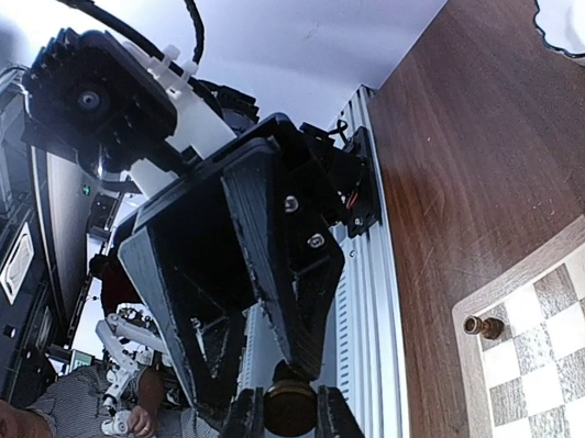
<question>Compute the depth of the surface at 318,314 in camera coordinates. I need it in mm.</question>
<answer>Approx. 125mm</answer>
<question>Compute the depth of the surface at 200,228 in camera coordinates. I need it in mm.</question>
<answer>Approx. 153mm</answer>
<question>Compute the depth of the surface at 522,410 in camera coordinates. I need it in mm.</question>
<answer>Approx. 202mm</answer>
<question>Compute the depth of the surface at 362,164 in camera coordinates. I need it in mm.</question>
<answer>Approx. 559mm</answer>
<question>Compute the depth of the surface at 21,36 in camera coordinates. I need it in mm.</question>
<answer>Approx. 562mm</answer>
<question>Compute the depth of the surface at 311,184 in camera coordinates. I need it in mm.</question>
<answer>Approx. 160mm</answer>
